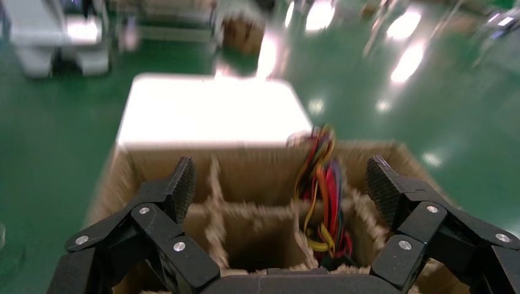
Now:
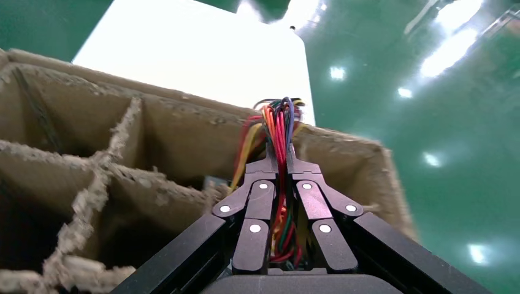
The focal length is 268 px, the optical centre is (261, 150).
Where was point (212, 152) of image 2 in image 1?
[270, 187]
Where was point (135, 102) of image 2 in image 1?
[215, 161]
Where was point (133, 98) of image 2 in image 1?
[213, 159]
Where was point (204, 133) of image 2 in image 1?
[263, 173]
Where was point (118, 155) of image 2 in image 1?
[220, 199]
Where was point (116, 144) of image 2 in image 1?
[216, 189]
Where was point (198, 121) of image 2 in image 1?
[258, 164]
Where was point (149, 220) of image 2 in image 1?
[243, 250]
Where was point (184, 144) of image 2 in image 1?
[249, 185]
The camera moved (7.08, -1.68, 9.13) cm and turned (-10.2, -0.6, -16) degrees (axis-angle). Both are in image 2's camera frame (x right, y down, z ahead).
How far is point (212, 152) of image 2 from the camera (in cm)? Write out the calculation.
Match in image 1: (270, 187)
Lens distortion: small
With the camera's turn undone = (270, 187) rotated by (10.2, 0.6, 16) degrees = (269, 141)
Disparity in x = 269 - 212 = 57 px
Pixels from centre = 269 - 261 = 8 px
Depth = (focal length * move right - pixels from centre * move ahead) / disparity = (268 * 7.08 - 8 * 9.13) / 57 = (1897.44 - 73.04) / 57 = 1824.4 / 57 = 32.0 cm
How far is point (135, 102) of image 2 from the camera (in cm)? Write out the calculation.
Match in image 1: (215, 161)
Lens distortion: small
With the camera's turn undone = (215, 161) rotated by (10.2, 0.6, 16) degrees = (223, 101)
Disparity in x = 223 - 135 = 88 px
Pixels from centre = 223 - 261 = -38 px
Depth = (focal length * move right - pixels from centre * move ahead) / disparity = (268 * 7.08 - (-38) * 9.13) / 88 = (1897.44 - (-346.94)) / 88 = 2244.38 / 88 = 25.5 cm
